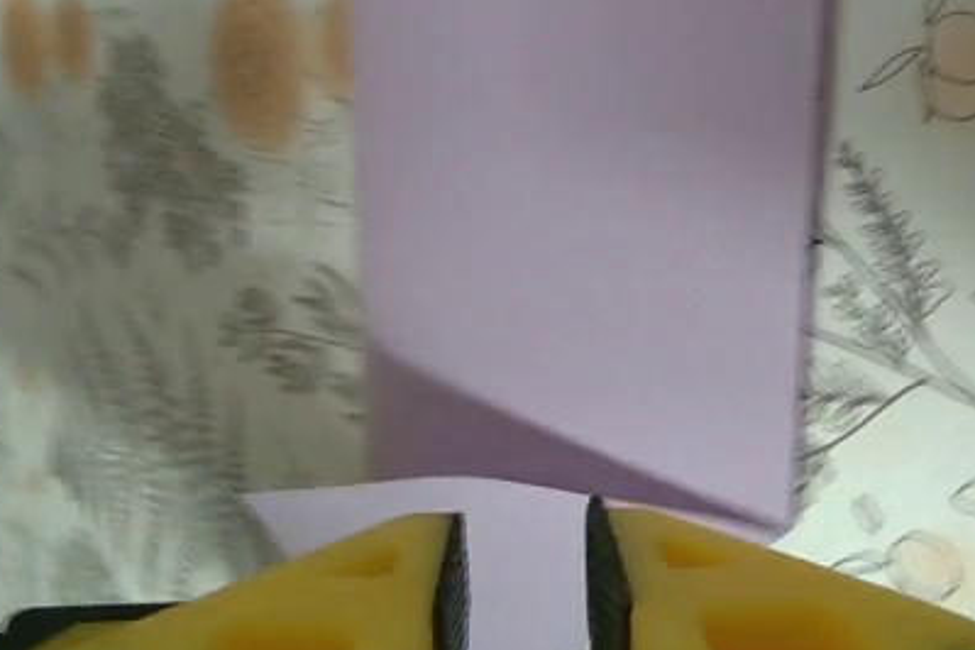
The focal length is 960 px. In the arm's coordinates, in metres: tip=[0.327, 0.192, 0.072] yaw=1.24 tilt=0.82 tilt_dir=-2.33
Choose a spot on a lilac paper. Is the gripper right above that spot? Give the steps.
Lilac paper: pixel (590, 32)
Spot straight below the gripper: (820, 396)
Offset right in the image ~ -0.040 m
Offset up in the image ~ 0.053 m
Image right, in the arm's axes = (cos(yaw), sin(yaw)) = (cos(1.24), sin(1.24)) = (0.325, 0.946)
Image up, in the arm's axes = (-sin(yaw), cos(yaw)) = (-0.946, 0.325)
Move = offset right * image right + offset up * image up = -0.040 * (0.325, 0.946) + 0.053 * (-0.946, 0.325) = (-0.063, -0.021) m
Goal = tip + move = (0.327, 0.192) + (-0.063, -0.021) = (0.264, 0.171) m
Length of the move = sqrt((-0.063)**2 + (-0.021)**2) = 0.066 m
Lined up (within 0.02 m)? 0.066 >= 0.02, so no
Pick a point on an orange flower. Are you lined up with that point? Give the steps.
Orange flower: pixel (257, 74)
Spot straight below the gripper: (820, 396)
Offset right in the image ~ -0.142 m
Offset up in the image ~ 0.047 m
Image right, in the arm's axes = (cos(yaw), sin(yaw)) = (cos(1.24), sin(1.24)) = (0.325, 0.946)
Image up, in the arm's axes = (-sin(yaw), cos(yaw)) = (-0.946, 0.325)
Move = offset right * image right + offset up * image up = -0.142 * (0.325, 0.946) + 0.047 * (-0.946, 0.325) = (-0.091, -0.119) m
Goal = tip + move = (0.327, 0.192) + (-0.091, -0.119) = (0.236, 0.073) m
Length of the move = sqrt((-0.091)**2 + (-0.119)**2) = 0.150 m
Lined up (within 0.02 m)? 0.150 >= 0.02, so no
